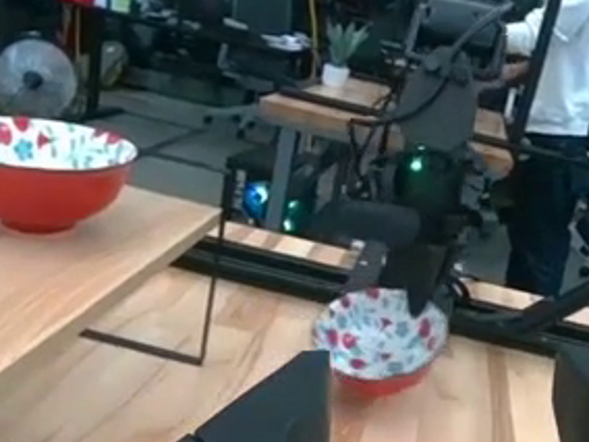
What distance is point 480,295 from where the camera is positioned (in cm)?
82.1

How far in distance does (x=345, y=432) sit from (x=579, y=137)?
172.6cm

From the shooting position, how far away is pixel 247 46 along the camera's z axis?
421.4cm

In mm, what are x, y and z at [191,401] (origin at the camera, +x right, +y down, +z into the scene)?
(-82, 147, 553)

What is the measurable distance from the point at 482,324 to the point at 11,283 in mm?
512

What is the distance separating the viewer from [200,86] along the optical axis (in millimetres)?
4910

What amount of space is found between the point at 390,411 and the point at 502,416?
0.357 feet

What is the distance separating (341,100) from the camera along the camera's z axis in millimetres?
2233

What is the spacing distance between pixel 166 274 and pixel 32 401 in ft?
0.881

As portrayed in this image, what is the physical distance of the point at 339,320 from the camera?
61.7cm

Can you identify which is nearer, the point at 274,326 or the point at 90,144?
the point at 90,144

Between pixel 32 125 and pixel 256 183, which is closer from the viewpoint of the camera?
pixel 32 125

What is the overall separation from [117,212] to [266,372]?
202mm

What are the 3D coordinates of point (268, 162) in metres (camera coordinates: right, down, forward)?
(-0.094, -0.230, 2.790)

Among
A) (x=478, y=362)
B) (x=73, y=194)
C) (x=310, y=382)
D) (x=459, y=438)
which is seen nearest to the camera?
(x=310, y=382)

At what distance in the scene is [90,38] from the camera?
469.5 centimetres

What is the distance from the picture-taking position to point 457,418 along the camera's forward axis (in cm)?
58.1

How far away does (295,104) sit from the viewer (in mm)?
2077

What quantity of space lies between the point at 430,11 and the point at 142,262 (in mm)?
321

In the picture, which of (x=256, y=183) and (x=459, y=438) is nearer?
(x=459, y=438)

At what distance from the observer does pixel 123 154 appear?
0.485 metres

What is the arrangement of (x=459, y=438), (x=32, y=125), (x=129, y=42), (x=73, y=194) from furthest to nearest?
(x=129, y=42)
(x=459, y=438)
(x=32, y=125)
(x=73, y=194)

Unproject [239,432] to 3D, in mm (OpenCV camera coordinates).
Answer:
(-6, 24, 75)
